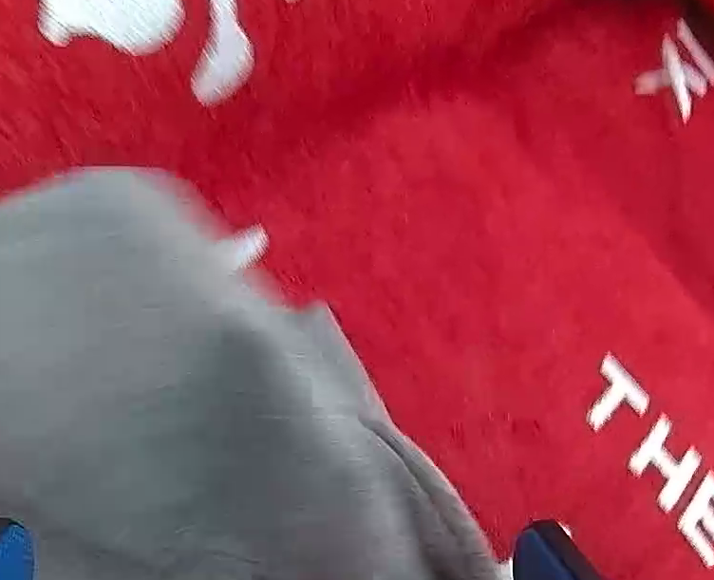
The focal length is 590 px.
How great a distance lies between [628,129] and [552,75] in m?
0.065

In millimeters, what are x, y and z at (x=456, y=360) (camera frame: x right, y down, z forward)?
(45, 31, 262)

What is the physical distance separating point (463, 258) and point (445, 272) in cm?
1.4

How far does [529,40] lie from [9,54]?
342 millimetres

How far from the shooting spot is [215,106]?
0.269m

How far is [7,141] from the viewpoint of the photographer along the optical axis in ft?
0.668

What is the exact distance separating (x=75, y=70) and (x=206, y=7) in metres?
0.063

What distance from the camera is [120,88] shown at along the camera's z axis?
0.228 m

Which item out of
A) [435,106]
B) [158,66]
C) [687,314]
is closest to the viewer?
[158,66]

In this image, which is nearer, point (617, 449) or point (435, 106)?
point (617, 449)

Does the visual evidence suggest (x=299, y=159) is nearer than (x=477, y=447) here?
No

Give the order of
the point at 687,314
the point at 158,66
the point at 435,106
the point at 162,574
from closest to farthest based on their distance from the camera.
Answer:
the point at 162,574, the point at 158,66, the point at 687,314, the point at 435,106

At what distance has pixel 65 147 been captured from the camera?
226 mm

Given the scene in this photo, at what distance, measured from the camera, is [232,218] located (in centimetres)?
29.1

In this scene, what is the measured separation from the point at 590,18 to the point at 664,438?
0.320 meters

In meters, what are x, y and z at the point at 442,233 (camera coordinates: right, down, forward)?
(0.045, -0.030, 0.301)

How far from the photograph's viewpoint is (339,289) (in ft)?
0.894

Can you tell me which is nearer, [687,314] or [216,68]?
[216,68]

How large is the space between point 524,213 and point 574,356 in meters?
0.087

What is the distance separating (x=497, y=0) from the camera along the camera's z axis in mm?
352

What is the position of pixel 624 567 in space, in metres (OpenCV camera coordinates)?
(0.123, 0.117, 0.221)

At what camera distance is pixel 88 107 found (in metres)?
0.223

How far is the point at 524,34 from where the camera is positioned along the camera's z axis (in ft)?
1.272
